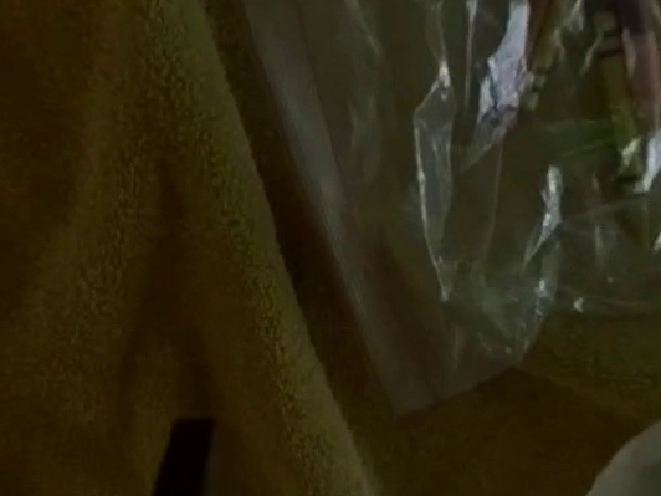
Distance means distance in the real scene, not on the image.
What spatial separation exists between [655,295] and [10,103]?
247 millimetres

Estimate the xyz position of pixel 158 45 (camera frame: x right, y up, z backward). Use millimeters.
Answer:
(-55, 65, -297)

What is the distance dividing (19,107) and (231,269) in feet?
0.315

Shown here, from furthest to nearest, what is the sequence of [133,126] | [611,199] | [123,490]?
[123,490] > [611,199] > [133,126]

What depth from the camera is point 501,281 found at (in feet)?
1.070

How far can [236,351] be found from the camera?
350 millimetres

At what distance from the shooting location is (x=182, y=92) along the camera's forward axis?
0.300 m

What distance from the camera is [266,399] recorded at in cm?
35.2

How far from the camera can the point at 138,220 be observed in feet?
1.063

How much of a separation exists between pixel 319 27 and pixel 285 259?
0.086m

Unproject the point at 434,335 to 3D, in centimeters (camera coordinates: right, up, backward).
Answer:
(3.8, -3.2, -33.6)

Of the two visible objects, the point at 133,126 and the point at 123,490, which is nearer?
the point at 133,126

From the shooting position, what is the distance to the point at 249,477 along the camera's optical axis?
1.201ft

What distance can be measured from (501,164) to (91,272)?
154 millimetres

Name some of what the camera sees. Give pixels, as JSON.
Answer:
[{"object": "clear bag", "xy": [487, 172]}]

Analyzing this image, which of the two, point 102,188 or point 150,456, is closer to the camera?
point 102,188

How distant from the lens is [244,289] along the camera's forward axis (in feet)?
1.101

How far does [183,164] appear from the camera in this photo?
309 mm
